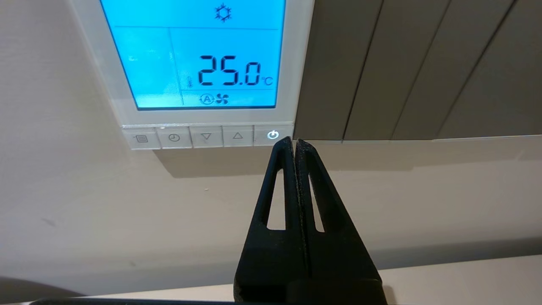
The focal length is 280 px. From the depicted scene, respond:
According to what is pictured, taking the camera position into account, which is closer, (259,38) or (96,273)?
(259,38)

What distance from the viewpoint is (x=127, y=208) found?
0.21 meters

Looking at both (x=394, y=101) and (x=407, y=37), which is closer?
(x=407, y=37)

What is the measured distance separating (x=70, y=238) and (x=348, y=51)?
256mm

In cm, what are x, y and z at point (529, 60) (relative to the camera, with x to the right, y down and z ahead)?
(12.5, -4.7, 13.3)

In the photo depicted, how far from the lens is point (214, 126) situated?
0.14m

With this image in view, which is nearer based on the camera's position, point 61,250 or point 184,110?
point 184,110

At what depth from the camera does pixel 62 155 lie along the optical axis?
0.531 feet

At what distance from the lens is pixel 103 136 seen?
0.15 meters

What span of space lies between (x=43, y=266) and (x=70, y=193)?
0.428ft

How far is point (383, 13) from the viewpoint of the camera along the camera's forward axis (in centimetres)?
11.1

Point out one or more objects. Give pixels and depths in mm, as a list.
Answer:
- screen [192,55]: 111 mm
- power button [273,134]: 145 mm

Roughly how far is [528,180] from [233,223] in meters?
0.26

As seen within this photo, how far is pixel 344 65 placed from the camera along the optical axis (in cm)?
12.5

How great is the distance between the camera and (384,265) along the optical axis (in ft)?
1.15

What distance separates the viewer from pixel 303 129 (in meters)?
0.15

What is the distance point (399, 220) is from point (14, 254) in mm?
352

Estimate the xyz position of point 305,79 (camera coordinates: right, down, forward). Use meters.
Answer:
(0.016, -0.036, 0.128)
